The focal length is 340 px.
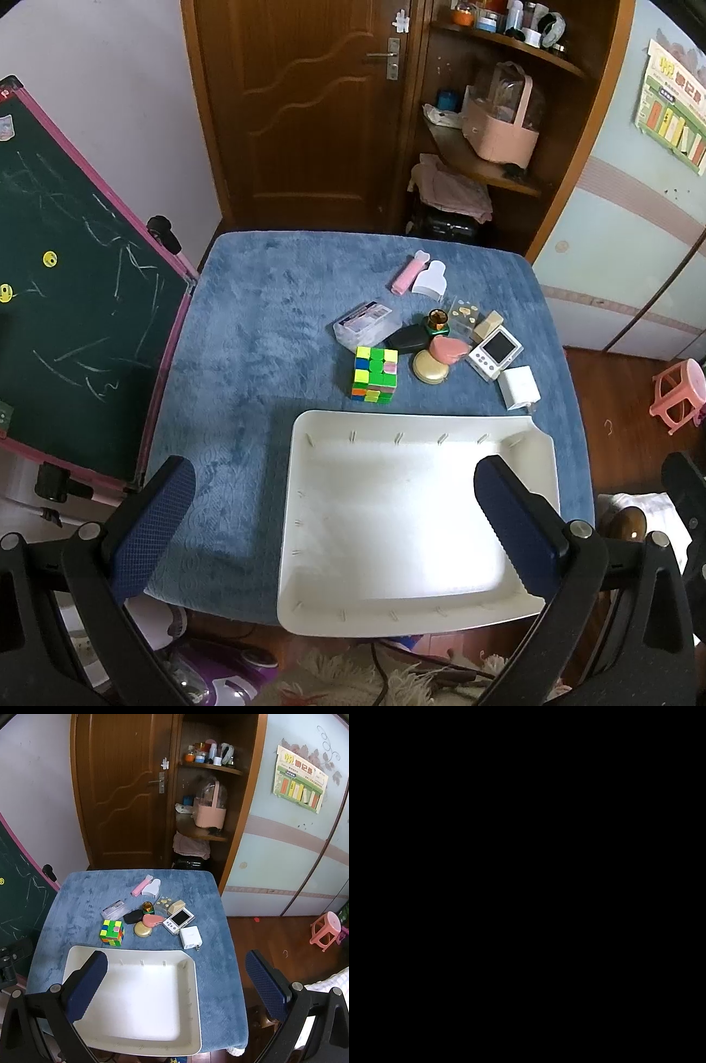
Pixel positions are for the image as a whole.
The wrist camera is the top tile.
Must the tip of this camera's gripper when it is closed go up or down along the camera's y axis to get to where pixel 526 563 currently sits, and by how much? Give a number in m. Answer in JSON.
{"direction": "down", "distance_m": 0.018}

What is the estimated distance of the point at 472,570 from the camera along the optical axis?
0.331m

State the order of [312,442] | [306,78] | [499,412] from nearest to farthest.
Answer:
[312,442], [499,412], [306,78]

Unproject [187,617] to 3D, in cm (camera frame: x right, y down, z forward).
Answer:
(-50.0, 82.5, 70.2)

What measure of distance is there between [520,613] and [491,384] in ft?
1.057

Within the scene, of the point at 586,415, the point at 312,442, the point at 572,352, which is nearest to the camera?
the point at 312,442

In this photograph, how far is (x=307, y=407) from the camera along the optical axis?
0.433 metres

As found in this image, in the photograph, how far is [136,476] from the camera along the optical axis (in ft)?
1.589

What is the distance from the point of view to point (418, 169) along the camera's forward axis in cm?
116.2

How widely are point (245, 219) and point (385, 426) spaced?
1.504 metres

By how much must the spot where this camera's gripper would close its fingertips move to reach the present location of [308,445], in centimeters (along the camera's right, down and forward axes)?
(-4.5, 7.6, 27.2)

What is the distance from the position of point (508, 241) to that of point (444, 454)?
85.3cm

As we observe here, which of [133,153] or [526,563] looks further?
[133,153]

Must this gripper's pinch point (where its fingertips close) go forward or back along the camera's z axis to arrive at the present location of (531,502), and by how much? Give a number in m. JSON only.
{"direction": "back", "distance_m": 0.051}

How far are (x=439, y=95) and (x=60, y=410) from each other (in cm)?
142.5

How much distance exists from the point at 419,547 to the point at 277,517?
0.575 feet

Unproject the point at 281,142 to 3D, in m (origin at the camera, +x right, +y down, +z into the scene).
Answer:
(-0.283, -0.892, 1.188)

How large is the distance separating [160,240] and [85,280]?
21.2 centimetres

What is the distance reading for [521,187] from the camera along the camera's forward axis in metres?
0.763

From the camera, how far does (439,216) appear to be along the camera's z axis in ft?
3.564

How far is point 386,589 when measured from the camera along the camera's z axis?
0.319 metres

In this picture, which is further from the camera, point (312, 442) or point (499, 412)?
point (499, 412)

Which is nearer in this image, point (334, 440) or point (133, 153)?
point (334, 440)

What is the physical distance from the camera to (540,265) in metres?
0.938

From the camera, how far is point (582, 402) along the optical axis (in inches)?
46.93

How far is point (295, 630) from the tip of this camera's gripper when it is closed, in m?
0.237

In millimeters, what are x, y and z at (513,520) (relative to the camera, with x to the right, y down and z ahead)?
(48, 48, 81)
